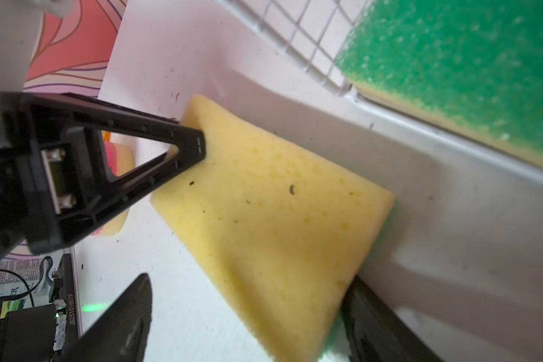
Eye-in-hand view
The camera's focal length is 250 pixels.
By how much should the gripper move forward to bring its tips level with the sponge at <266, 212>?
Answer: 28 millimetres
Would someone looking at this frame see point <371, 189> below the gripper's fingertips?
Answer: no
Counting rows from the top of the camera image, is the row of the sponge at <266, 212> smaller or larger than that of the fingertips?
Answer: smaller
